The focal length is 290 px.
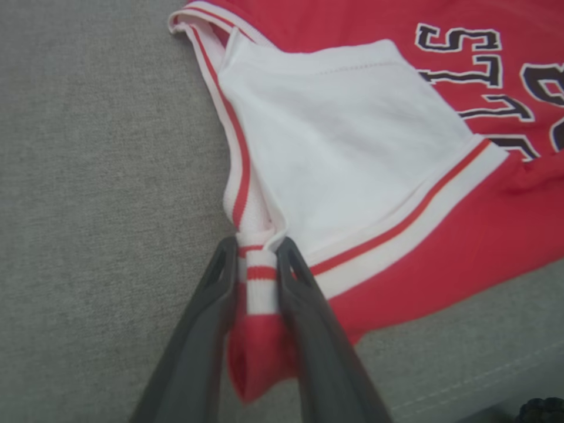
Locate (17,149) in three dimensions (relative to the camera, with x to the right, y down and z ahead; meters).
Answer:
(-0.122, -0.029, 0.125)

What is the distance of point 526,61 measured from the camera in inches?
7.51

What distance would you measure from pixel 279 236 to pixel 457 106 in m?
0.136

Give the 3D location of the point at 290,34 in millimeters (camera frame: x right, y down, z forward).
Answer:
(5, -102, 170)

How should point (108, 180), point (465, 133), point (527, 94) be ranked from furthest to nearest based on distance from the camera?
point (527, 94) → point (465, 133) → point (108, 180)

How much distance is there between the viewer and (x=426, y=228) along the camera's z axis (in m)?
0.131

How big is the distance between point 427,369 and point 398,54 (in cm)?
15.5

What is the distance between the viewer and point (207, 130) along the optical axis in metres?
0.146

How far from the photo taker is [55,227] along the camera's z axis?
11.6 cm

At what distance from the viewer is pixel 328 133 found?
135 millimetres

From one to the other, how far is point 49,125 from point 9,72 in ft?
0.146

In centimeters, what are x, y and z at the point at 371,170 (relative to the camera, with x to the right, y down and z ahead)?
(4.1, -1.9, 13.4)

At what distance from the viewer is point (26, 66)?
0.469ft

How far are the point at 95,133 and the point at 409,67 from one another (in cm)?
16.0

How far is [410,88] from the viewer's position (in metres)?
0.148

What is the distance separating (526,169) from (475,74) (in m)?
0.069

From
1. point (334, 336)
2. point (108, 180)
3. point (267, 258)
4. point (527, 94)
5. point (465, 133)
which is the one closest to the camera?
point (334, 336)

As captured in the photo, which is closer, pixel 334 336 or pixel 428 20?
pixel 334 336

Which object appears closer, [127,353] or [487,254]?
[127,353]

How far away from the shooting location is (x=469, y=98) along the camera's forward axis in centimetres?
17.3

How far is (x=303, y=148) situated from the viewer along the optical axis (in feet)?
0.425

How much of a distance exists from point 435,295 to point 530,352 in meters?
0.059
